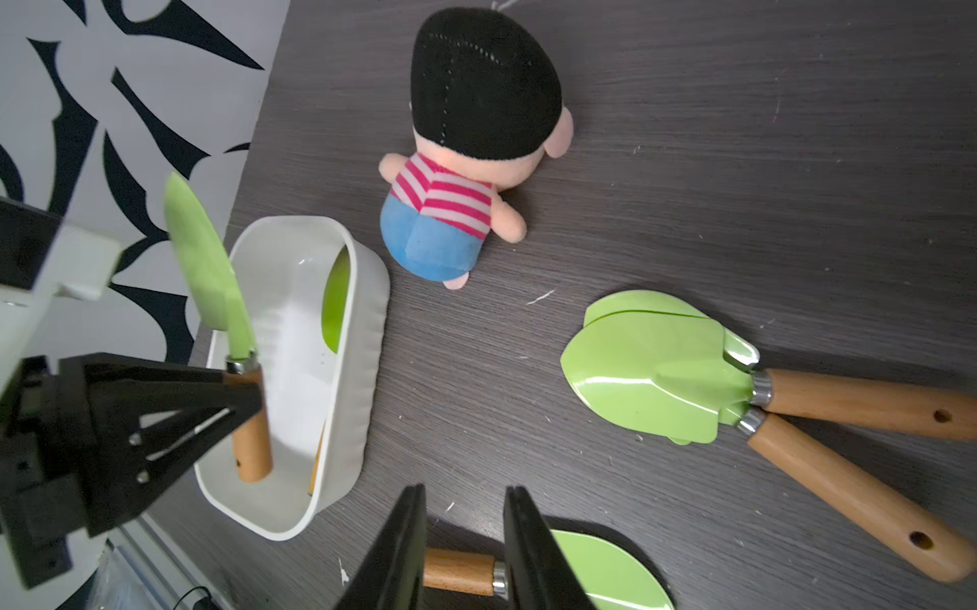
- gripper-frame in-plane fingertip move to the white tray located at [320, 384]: left 0.157 meters / down 0.135 meters
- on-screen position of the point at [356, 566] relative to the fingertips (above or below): below
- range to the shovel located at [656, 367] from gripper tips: 0.169 meters
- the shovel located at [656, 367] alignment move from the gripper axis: right 0.116 meters / down 0.041 meters
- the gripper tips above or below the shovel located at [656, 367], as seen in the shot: below
